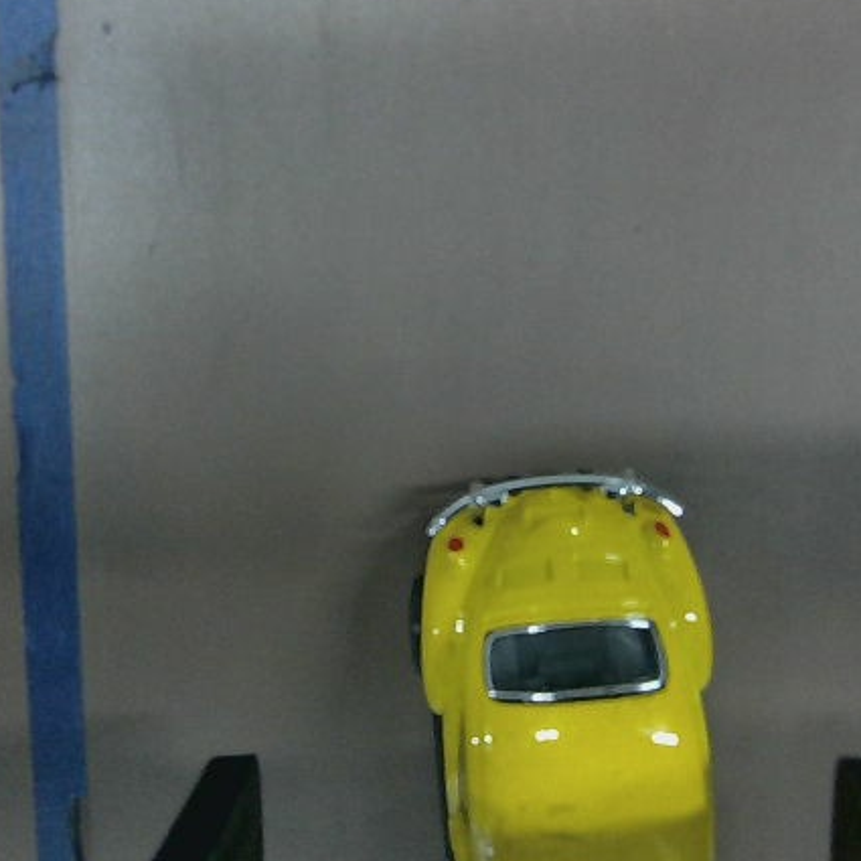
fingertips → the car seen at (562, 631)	39 millimetres
